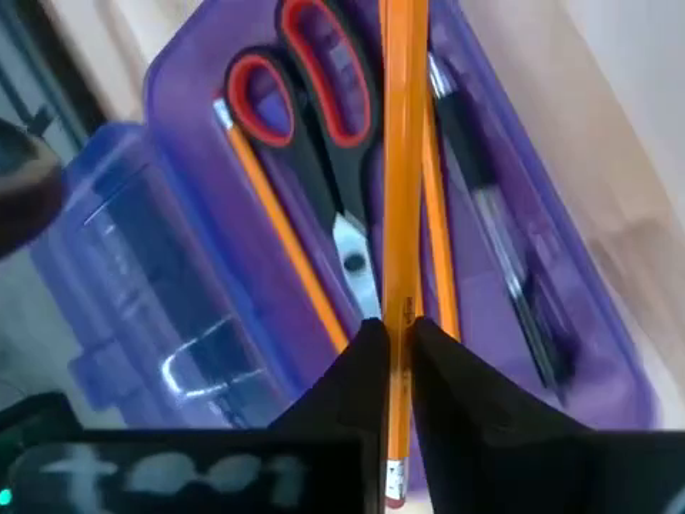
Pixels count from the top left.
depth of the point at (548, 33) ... 15.3 cm
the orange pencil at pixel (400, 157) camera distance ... 8.8 cm
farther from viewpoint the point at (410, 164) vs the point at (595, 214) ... The point at (595, 214)
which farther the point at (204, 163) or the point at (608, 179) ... The point at (204, 163)
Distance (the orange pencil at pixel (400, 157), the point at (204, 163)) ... 15.5 cm
